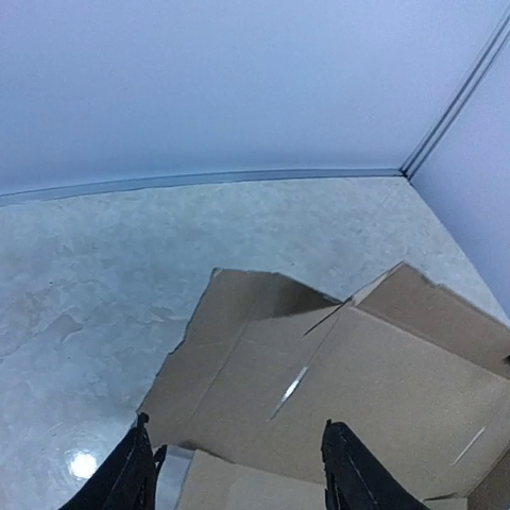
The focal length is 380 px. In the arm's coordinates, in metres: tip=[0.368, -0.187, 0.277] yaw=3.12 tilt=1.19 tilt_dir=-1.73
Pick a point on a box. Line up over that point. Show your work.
Box: at (371, 383)
Where the gripper would land: (145, 496)
Offset right in the image: about 0.165 m
Offset up in the image: about 0.082 m
Image right, in the arm's axes = (cos(yaw), sin(yaw)) = (cos(3.12), sin(3.12)) = (-1.000, 0.022)
Image up, in the arm's axes = (-sin(yaw), cos(yaw)) = (-0.022, -1.000)
Move = offset right * image right + offset up * image up = 0.165 * (-1.000, 0.022) + 0.082 * (-0.022, -1.000) = (-0.167, -0.078) m
Target = tip + move = (0.368, -0.187) + (-0.167, -0.078) = (0.201, -0.265) m
Length of the move = sqrt((-0.167)^2 + (-0.078)^2) = 0.184 m
Lined up before moving (within 0.02 m)? 0.184 >= 0.02, so no
